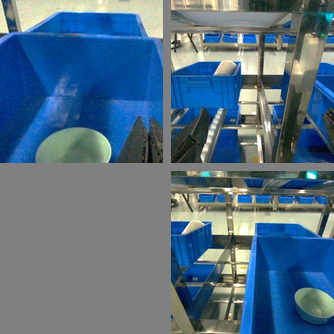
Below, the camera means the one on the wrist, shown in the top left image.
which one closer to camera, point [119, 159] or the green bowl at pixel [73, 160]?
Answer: Point [119, 159].
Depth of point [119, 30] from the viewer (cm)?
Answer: Its depth is about 100.9 cm.
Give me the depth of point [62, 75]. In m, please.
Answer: 0.638 m or so.
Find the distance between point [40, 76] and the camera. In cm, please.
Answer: I'd estimate 64.9 cm.
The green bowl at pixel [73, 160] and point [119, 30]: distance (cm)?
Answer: Estimated: 67.9 cm.
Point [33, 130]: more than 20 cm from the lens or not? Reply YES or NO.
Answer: YES
